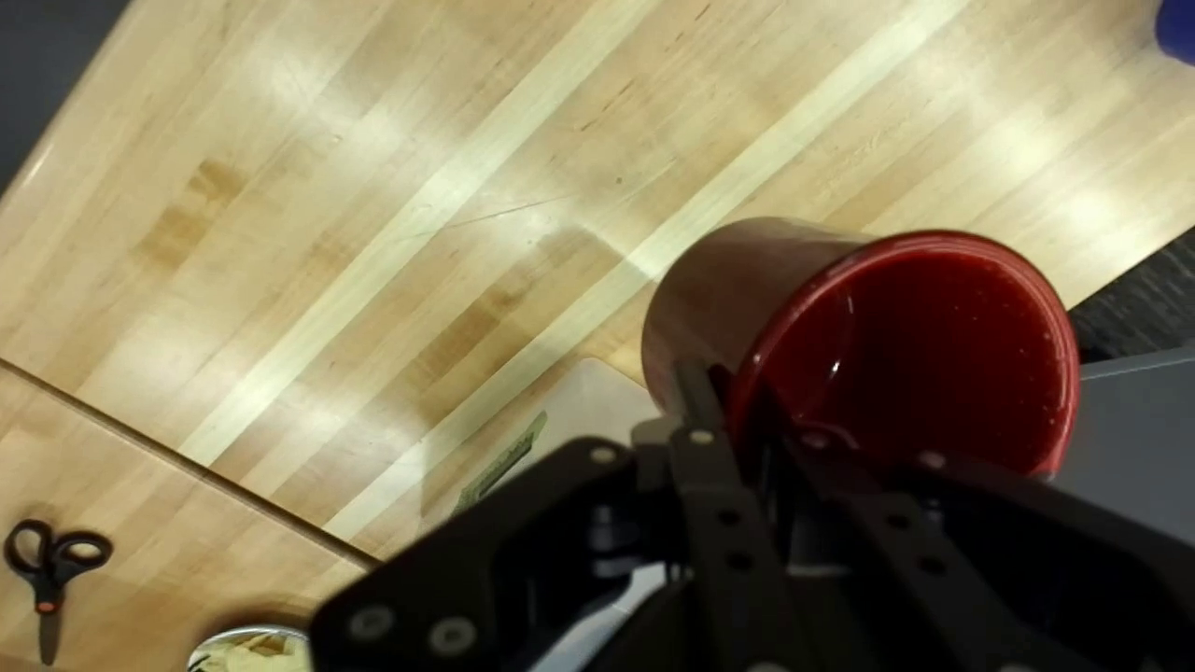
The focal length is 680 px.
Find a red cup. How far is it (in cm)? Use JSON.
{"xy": [893, 337], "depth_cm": 21.4}
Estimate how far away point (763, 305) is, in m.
0.151
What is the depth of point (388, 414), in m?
0.527
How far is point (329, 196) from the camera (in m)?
0.432
